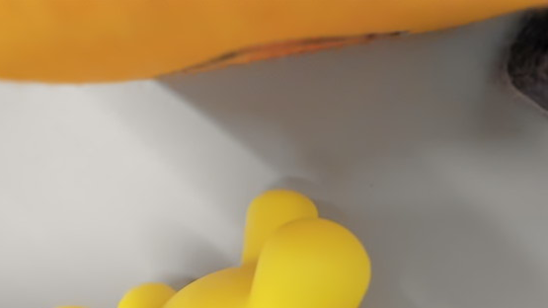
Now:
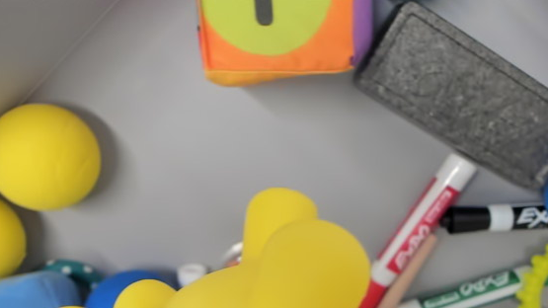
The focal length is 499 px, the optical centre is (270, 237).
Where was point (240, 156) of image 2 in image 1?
[177, 277]
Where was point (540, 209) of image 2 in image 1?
out of view
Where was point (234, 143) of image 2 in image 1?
[160, 244]
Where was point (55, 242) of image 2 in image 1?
out of view
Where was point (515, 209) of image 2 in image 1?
out of view
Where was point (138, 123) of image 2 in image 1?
out of view
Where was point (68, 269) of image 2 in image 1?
out of view
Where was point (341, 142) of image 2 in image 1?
[453, 240]
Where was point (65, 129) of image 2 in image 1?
out of view
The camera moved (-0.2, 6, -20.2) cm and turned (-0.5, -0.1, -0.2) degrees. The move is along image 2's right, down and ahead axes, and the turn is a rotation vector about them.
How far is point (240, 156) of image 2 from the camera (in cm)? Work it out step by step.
Same point in image 1: (177, 277)
Lens distortion: small
With the camera's turn undone = (177, 277) rotated by (0.5, 0.1, 0.2) degrees = (178, 272)
Parallax in y = 272 - 156 = 116 px
Pixels from centre = 272 - 237 = 35 px
Depth = (focal length * move down - pixels from centre * move ahead) / parallax = (499 * 6 - 35 * (-20.2)) / 116 = (2994 - (-707)) / 116 = 3701 / 116 = 31.9 cm
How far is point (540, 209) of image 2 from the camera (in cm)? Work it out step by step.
Same point in image 1: out of view, so can't triangulate
Depth: about 31.4 cm
